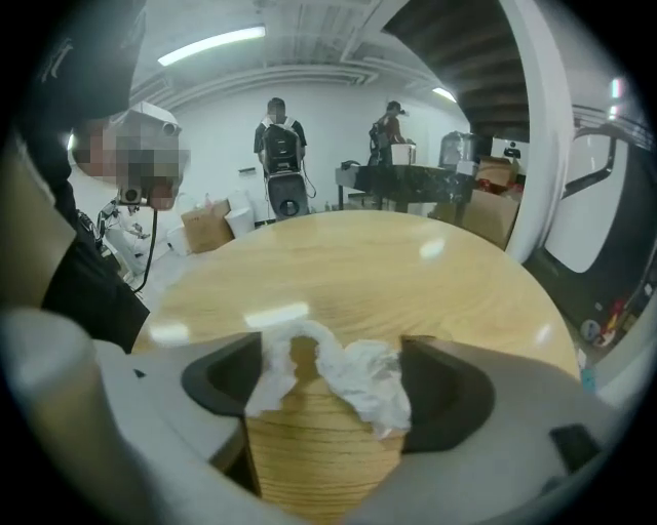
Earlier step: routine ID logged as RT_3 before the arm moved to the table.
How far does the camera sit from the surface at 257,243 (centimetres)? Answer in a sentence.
The camera is 30.1 cm from the surface at 257,243.

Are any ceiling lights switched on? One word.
Yes

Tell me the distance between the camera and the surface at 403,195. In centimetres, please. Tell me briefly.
Estimated at 55.6 cm.

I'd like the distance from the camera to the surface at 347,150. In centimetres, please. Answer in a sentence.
It's about 248.3 cm away.

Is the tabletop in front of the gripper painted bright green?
No, it has a light wood finish.

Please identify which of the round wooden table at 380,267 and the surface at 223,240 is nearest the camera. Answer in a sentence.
The round wooden table at 380,267 sits closer.

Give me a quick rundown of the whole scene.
The gripper is over a light wood table, with a crumpled white piece of material between its jaws. Someone is close by on the left, and two more people are further back in a white-walled room. There are cardboard boxes and a dark table in the background.

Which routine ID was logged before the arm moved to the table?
The logged routine ID was RT_3.

